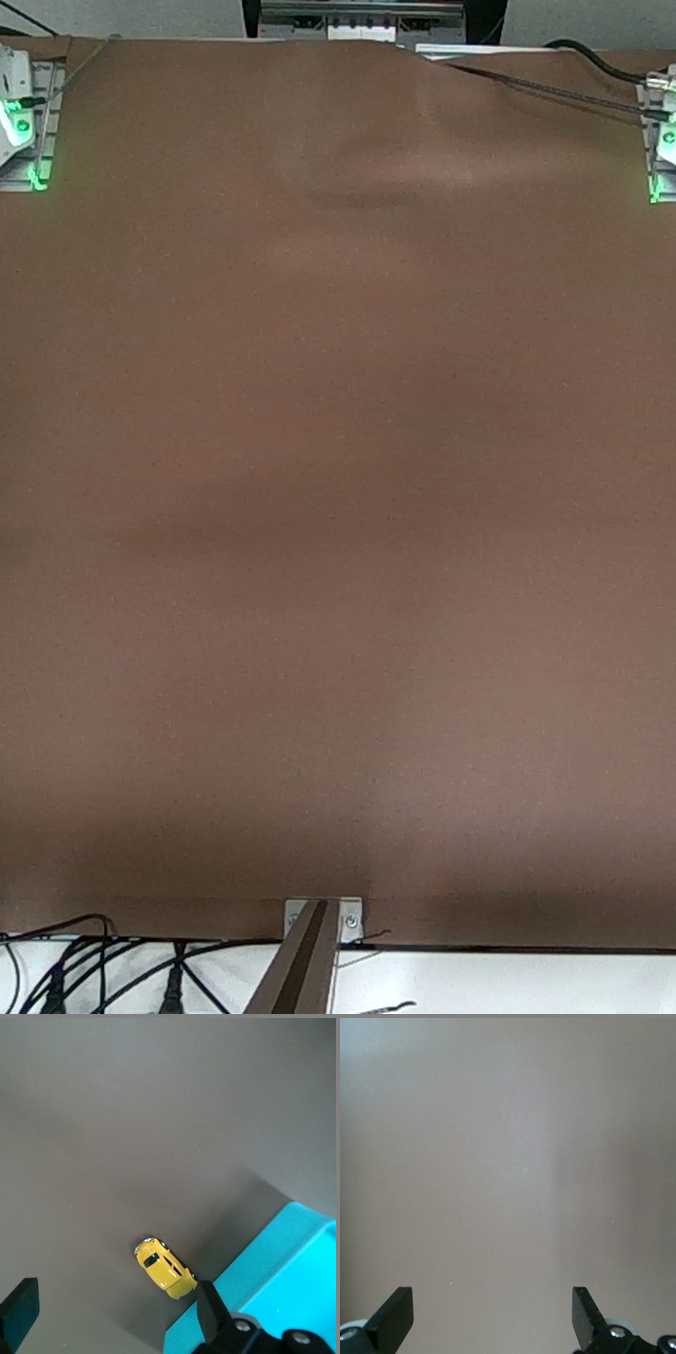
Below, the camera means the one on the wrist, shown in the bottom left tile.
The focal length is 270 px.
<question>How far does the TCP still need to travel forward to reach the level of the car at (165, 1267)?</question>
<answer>215 mm</answer>
